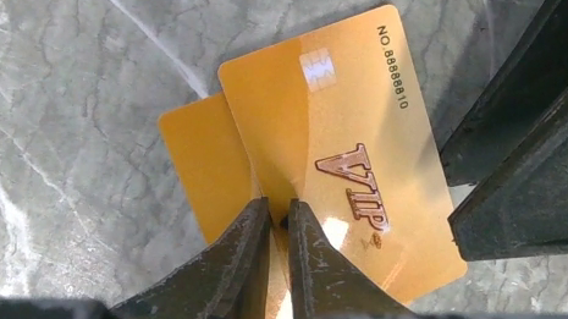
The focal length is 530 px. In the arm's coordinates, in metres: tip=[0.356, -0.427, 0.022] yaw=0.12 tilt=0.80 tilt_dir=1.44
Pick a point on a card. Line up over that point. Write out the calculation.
Card: pixel (323, 93)
Where the gripper would land: (275, 205)
Offset right in the picture ≈ 0.012 m
Offset up in the picture ≈ 0.033 m
Picture right, in the arm's axes = (cos(yaw), sin(yaw)) = (cos(0.12), sin(0.12)) = (0.993, 0.120)
Picture up, in the arm's axes = (-sin(yaw), cos(yaw)) = (-0.120, 0.993)
Move = offset right × picture right + offset up × picture up = 0.012 × (0.993, 0.120) + 0.033 × (-0.120, 0.993) = (0.008, 0.034) m
Target = tip + move = (0.356, -0.427) + (0.008, 0.034) = (0.364, -0.393) m
Length of the move = √(0.008² + 0.034²) = 0.035 m
Lined up before moving (within 0.02 m)? 0.035 ≥ 0.02, so no
